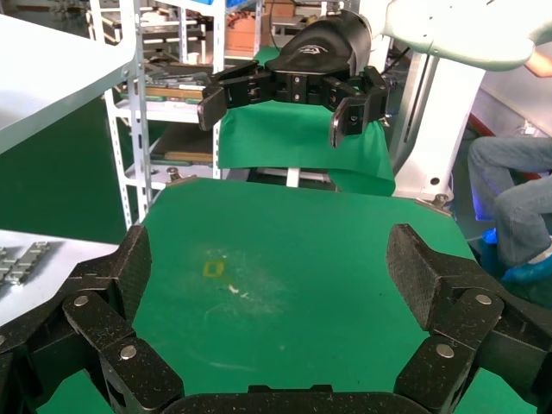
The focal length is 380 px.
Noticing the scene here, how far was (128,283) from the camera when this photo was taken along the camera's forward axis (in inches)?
4.88

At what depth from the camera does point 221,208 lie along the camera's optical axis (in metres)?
0.692

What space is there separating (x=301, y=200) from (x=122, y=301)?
2.081 ft

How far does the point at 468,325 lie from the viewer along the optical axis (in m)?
0.099

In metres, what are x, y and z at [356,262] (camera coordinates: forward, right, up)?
(0.611, 0.127, -0.089)

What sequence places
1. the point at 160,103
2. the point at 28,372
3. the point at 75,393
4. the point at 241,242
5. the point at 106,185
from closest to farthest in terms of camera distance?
the point at 28,372 < the point at 75,393 < the point at 241,242 < the point at 160,103 < the point at 106,185

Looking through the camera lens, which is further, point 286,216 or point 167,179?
point 167,179

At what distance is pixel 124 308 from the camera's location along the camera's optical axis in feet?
0.391

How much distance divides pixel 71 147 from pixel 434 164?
7.249ft

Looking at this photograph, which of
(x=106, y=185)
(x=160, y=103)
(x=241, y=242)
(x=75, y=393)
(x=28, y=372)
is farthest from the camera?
(x=106, y=185)

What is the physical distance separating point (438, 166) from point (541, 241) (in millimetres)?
485

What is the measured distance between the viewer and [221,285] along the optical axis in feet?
1.753

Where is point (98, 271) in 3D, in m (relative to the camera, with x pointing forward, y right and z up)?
(0.119, -0.059, -0.021)

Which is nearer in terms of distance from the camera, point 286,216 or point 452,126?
point 286,216

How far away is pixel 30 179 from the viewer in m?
2.069

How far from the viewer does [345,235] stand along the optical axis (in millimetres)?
665

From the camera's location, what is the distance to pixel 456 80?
1597mm

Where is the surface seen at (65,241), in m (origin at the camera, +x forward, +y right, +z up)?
(0.722, -0.427, -0.069)

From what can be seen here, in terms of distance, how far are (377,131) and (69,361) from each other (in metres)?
1.235

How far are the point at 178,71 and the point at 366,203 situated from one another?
3.757 ft

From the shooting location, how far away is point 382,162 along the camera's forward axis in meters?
1.245

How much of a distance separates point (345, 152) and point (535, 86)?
1.937 meters

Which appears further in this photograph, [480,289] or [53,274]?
[53,274]
